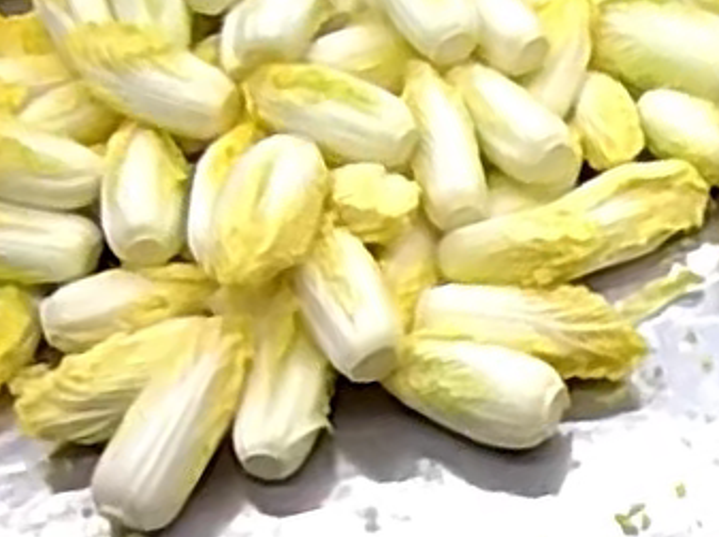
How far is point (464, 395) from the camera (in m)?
0.714
